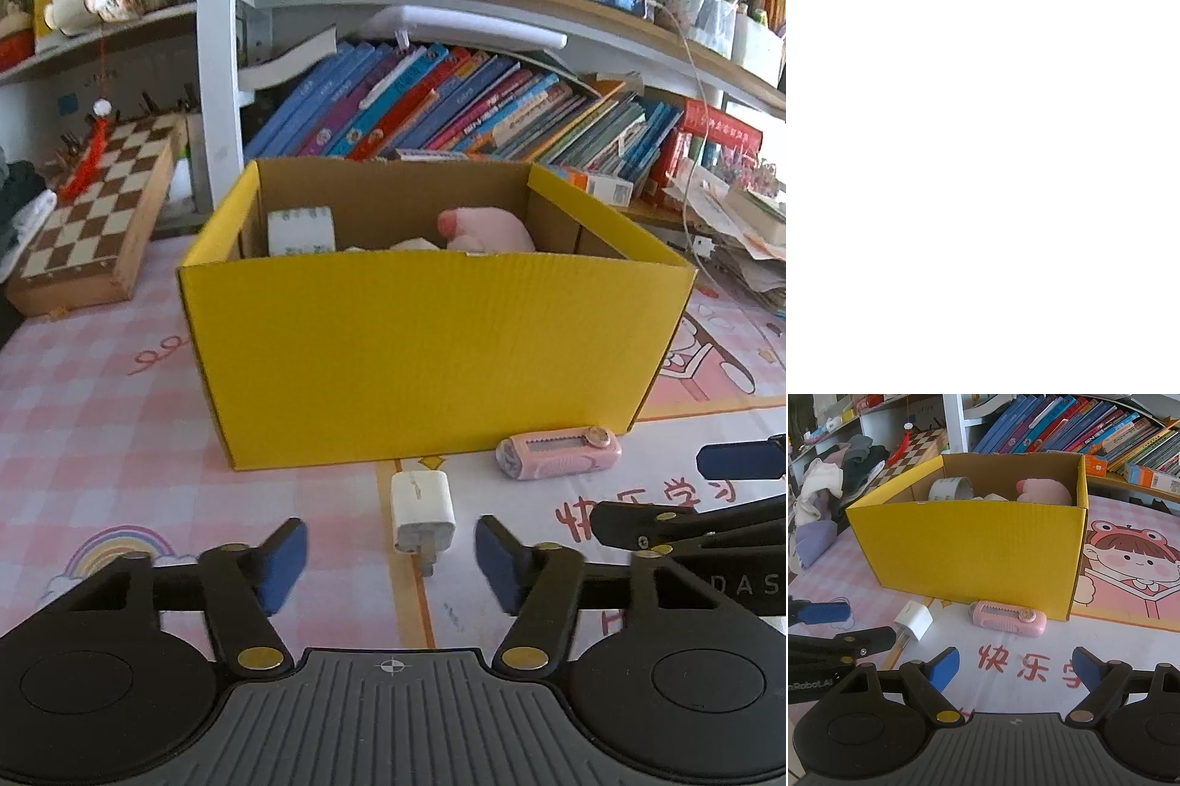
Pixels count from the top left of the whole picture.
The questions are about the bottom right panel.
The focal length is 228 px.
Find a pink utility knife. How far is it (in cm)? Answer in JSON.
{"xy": [1010, 620], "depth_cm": 20.6}
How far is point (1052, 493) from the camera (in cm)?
27.8
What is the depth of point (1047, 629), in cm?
21.5
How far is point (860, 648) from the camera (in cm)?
10.9
